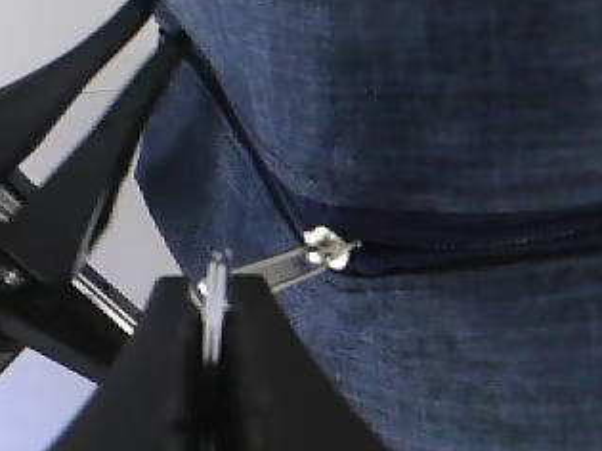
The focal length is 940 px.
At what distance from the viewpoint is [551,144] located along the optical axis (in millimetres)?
137

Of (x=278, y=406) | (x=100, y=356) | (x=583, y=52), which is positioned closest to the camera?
(x=278, y=406)

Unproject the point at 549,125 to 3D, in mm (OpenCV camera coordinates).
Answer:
(35, -14, 136)

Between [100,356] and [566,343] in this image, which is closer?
[566,343]

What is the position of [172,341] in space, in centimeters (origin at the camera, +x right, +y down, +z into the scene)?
(-1.3, 1.2, 9.8)

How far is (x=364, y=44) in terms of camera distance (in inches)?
5.35

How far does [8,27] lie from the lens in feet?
4.100

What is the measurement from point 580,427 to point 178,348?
3.09 inches

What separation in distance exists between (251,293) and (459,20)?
0.163 ft

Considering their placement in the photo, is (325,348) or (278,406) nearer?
(278,406)

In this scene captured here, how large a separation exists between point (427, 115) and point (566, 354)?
1.65 inches

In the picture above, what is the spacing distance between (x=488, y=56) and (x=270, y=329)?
2.15 inches

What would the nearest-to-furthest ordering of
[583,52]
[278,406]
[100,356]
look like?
[278,406] → [583,52] → [100,356]

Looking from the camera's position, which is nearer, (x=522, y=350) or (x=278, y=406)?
(x=278, y=406)

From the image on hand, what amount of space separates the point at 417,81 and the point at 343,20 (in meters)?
0.014

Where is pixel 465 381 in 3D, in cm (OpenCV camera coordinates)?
(2.5, 2.4, 15.2)

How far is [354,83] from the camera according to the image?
140 mm

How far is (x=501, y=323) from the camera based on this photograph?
0.148 metres

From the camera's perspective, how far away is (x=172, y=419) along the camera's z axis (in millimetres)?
85

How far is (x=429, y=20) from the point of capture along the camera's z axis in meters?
0.131

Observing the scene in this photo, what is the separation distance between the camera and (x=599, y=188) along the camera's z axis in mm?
141

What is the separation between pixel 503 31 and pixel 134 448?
80 millimetres

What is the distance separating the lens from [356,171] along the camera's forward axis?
0.478 feet
